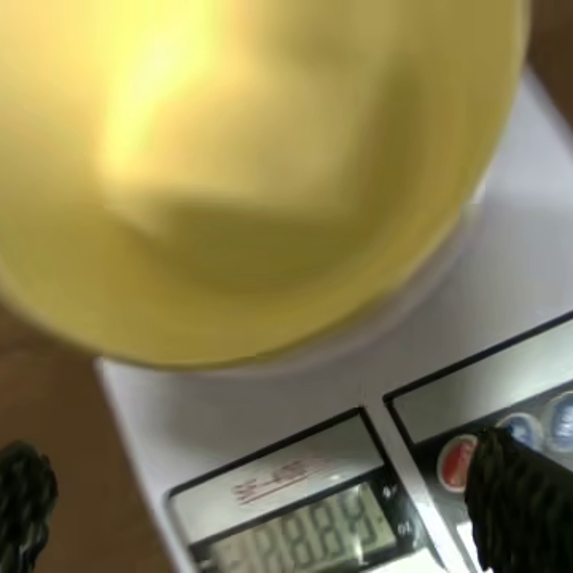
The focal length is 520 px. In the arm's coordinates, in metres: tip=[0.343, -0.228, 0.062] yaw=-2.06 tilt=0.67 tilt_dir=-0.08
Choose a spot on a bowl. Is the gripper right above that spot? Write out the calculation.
Bowl: at (223, 175)
Spot straight below the gripper: (314, 434)
Error right in the picture ~ -0.021 m
Error up in the picture ~ 0.071 m
Picture right, in the arm's axes = (cos(yaw), sin(yaw)) = (cos(-2.06), sin(-2.06)) = (-0.470, -0.883)
Picture up, in the arm's axes = (-sin(yaw), cos(yaw)) = (0.883, -0.470)
Move = error right * picture right + error up * picture up = -0.021 * (-0.470, -0.883) + 0.071 * (0.883, -0.470) = (0.073, -0.015) m
New position = tip + move = (0.343, -0.228) + (0.073, -0.015) = (0.416, -0.243) m
Distance to move = sqrt(0.073**2 + (-0.015)**2) = 0.075 m
Lined up (within 0.02 m)? 0.075 >= 0.02, so no
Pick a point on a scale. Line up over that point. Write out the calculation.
Scale: at (511, 303)
Spot straight below the gripper: (314, 434)
Error right in the picture ~ 0.053 m
Error up in the picture ~ 0.036 m
Picture right, in the arm's axes = (cos(yaw), sin(yaw)) = (cos(-2.06), sin(-2.06)) = (-0.470, -0.883)
Picture up, in the arm's axes = (-sin(yaw), cos(yaw)) = (0.883, -0.470)
Move = error right * picture right + error up * picture up = 0.053 * (-0.470, -0.883) + 0.036 * (0.883, -0.470) = (0.007, -0.064) m
New position = tip + move = (0.343, -0.228) + (0.007, -0.064) = (0.350, -0.292) m
Distance to move = sqrt(0.007**2 + (-0.064)**2) = 0.064 m
Already lined up (within 0.02 m)? 0.064 >= 0.02, so no
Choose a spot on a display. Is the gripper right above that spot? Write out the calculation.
Display: at (303, 518)
Spot straight below the gripper: (314, 434)
Error right in the picture ~ -0.004 m
Error up in the picture ~ -0.024 m
Picture right, in the arm's axes = (cos(yaw), sin(yaw)) = (cos(-2.06), sin(-2.06)) = (-0.470, -0.883)
Picture up, in the arm's axes = (-sin(yaw), cos(yaw)) = (0.883, -0.470)
Move = error right * picture right + error up * picture up = -0.004 * (-0.470, -0.883) + (-0.024) * (0.883, -0.470) = (-0.019, 0.015) m
New position = tip + move = (0.343, -0.228) + (-0.019, 0.015) = (0.324, -0.213) m
Distance to move = sqrt((-0.019)**2 + 0.015**2) = 0.024 m
Lined up (within 0.02 m)? 0.024 >= 0.02, so no
